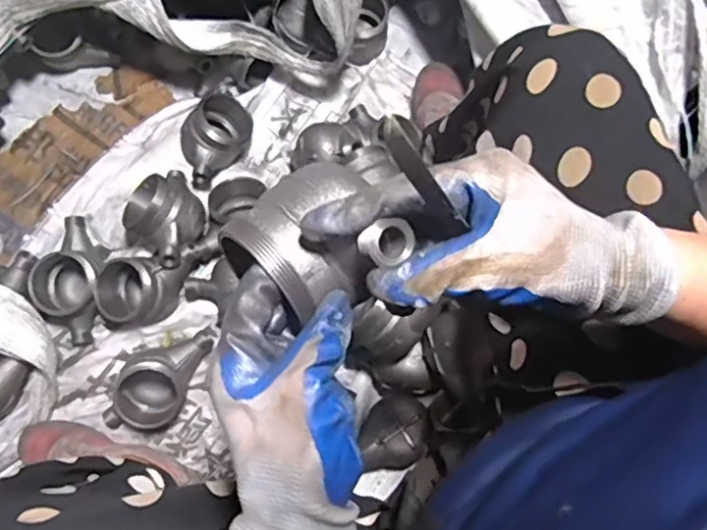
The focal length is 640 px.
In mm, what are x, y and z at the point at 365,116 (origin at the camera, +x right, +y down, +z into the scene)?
(17, -204, 873)

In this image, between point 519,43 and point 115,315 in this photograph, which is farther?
point 115,315

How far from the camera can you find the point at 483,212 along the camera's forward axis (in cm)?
30.0

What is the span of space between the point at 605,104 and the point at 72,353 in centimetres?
70.4

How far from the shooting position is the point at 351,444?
0.320m

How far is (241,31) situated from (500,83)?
1.519 ft

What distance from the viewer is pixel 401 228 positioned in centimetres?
30.8

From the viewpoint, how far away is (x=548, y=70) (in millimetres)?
459

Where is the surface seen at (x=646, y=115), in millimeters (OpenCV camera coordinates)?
(208, -106, 451)

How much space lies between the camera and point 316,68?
2.815ft

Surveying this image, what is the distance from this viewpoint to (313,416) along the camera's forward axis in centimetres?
28.7

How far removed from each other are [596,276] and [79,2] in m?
0.736

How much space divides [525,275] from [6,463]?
736mm

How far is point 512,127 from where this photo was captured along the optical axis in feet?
1.601

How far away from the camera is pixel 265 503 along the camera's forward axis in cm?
28.8

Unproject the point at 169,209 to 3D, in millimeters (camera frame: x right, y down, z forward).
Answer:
(-225, -68, 777)

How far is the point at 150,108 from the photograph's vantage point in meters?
0.922

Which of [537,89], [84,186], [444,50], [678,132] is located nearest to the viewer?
[537,89]

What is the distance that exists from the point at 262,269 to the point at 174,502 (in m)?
0.201

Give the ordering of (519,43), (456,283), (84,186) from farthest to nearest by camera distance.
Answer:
1. (84,186)
2. (519,43)
3. (456,283)

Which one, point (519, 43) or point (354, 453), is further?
point (519, 43)

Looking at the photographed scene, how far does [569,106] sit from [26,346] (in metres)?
0.665

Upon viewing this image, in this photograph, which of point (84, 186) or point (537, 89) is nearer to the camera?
point (537, 89)
